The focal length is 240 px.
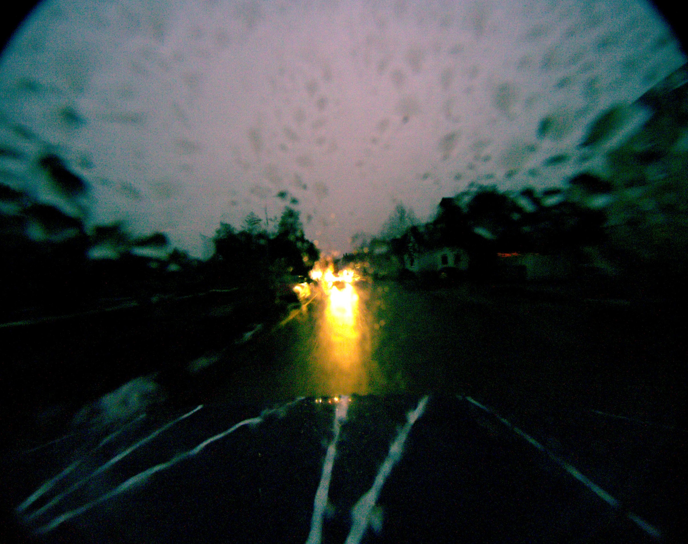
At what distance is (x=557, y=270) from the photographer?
1898 centimetres

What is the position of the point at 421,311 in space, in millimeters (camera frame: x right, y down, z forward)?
(3187, 1534, 10104)

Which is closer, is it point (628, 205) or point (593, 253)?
point (628, 205)

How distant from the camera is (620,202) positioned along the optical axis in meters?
13.1

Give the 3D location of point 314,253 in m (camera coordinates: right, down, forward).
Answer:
(-5.83, -4.12, 45.90)

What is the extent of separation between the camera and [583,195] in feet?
69.1

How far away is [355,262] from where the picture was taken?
67368 millimetres

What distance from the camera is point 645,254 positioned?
12.4 metres

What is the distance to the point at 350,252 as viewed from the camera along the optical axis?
75.9 m

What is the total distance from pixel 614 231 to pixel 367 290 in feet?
51.3

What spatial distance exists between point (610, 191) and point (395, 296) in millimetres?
13315

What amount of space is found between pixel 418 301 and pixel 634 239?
1146 centimetres

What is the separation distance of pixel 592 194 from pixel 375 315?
79.1ft

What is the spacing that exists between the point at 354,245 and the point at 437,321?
5926cm

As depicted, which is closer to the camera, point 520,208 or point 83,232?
point 83,232

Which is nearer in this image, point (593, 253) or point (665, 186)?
point (665, 186)

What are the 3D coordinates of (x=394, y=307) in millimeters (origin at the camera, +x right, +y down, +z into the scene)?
(2253, 1532, 11182)

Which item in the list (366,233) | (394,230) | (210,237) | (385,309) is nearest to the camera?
(385,309)

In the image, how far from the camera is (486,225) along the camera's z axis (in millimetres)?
19734

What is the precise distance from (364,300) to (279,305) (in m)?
6.67

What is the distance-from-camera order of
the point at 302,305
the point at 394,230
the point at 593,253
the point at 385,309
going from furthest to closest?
the point at 394,230, the point at 593,253, the point at 302,305, the point at 385,309

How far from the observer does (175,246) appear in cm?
4915

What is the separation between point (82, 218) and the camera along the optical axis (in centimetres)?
672
